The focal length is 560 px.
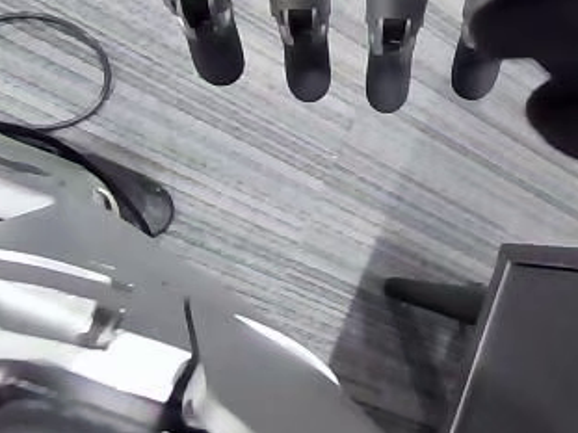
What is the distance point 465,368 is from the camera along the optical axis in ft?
1.527

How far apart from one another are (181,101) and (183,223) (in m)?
0.127

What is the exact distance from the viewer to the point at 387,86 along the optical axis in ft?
0.600

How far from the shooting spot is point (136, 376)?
105 millimetres

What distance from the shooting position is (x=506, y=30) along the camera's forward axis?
6.2 cm

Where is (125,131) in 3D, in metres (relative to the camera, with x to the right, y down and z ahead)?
(-0.160, -0.086, 0.585)

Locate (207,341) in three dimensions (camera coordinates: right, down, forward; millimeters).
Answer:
(-16, 25, 121)

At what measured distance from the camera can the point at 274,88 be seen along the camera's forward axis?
2.038ft

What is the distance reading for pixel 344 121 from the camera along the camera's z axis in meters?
0.645

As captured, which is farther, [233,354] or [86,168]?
[86,168]

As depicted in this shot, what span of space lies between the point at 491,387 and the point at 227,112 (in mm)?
373

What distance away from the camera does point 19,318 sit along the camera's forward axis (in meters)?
0.110

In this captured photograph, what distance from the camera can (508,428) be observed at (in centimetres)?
39.9

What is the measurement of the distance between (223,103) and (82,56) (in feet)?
0.461

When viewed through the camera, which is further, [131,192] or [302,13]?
[131,192]

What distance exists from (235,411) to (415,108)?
2.016 ft

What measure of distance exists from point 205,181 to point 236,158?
4.0 cm

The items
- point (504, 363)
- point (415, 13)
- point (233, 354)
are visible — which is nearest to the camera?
point (233, 354)

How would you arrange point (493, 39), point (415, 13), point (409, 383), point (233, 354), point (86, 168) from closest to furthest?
point (493, 39)
point (233, 354)
point (415, 13)
point (86, 168)
point (409, 383)

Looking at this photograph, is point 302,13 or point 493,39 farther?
point 302,13

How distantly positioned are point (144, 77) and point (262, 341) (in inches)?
19.77

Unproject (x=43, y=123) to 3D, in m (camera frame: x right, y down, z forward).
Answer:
(-0.230, -0.090, 0.570)

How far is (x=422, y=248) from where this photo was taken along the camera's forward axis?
26.87 inches
